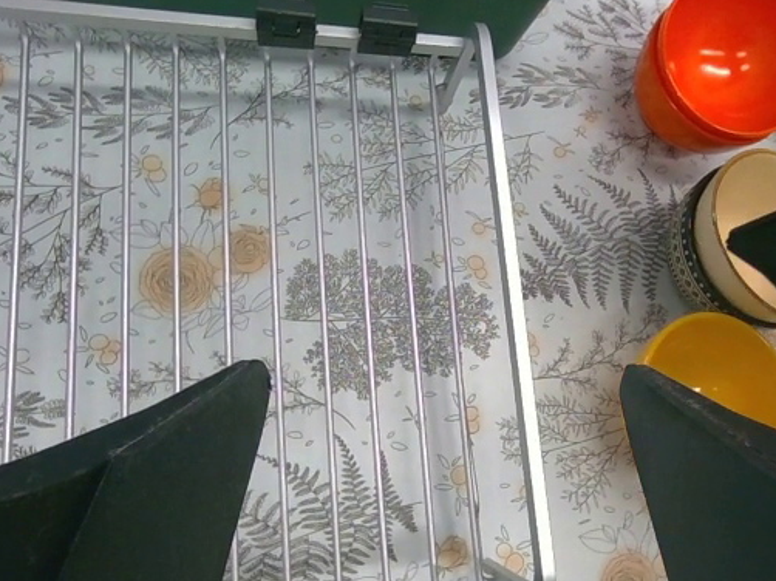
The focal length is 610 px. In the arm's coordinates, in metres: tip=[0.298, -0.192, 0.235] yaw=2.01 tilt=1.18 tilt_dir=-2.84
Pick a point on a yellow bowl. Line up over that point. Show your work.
Yellow bowl: at (713, 353)
Where the gripper would land: (331, 435)
Offset right in the image ≈ 0.230 m
Offset up in the image ≈ 0.053 m
Image right, in the arm's axes = (cos(yaw), sin(yaw)) = (cos(2.01), sin(2.01)) = (-0.425, 0.905)
Image up, in the arm's axes = (-sin(yaw), cos(yaw)) = (-0.905, -0.425)
Move = offset right × image right + offset up × image up = 0.230 × (-0.425, 0.905) + 0.053 × (-0.905, -0.425) = (-0.146, 0.186) m
Target = tip + move = (0.298, -0.192) + (-0.146, 0.186) = (0.152, -0.006) m
Length of the move = √((-0.146)² + 0.186²) = 0.236 m
Lined up before the move (within 0.02 m)? 0.236 ≥ 0.02, so no
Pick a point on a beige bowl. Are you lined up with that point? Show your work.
Beige bowl: at (761, 180)
Where the gripper would land: (331, 435)
Offset right in the image ≈ 0.245 m
Offset up in the image ≈ 0.155 m
Image right, in the arm's axes = (cos(yaw), sin(yaw)) = (cos(2.01), sin(2.01)) = (-0.425, 0.905)
Image up, in the arm's axes = (-sin(yaw), cos(yaw)) = (-0.905, -0.425)
Move = offset right × image right + offset up × image up = 0.245 × (-0.425, 0.905) + 0.155 × (-0.905, -0.425) = (-0.244, 0.156) m
Target = tip + move = (0.298, -0.192) + (-0.244, 0.156) = (0.054, -0.036) m
Length of the move = √((-0.244)² + 0.156²) = 0.290 m
Lined up (within 0.02 m)? 0.290 ≥ 0.02, so no
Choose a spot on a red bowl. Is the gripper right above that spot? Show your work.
Red bowl: at (741, 37)
Where the gripper would land: (331, 435)
Offset right in the image ≈ 0.256 m
Offset up in the image ≈ 0.269 m
Image right, in the arm's axes = (cos(yaw), sin(yaw)) = (cos(2.01), sin(2.01)) = (-0.425, 0.905)
Image up, in the arm's axes = (-sin(yaw), cos(yaw)) = (-0.905, -0.425)
Move = offset right × image right + offset up × image up = 0.256 × (-0.425, 0.905) + 0.269 × (-0.905, -0.425) = (-0.352, 0.117) m
Target = tip + move = (0.298, -0.192) + (-0.352, 0.117) = (-0.054, -0.075) m
Length of the move = √((-0.352)² + 0.117²) = 0.371 m
Lined up (within 0.02 m)? 0.371 ≥ 0.02, so no
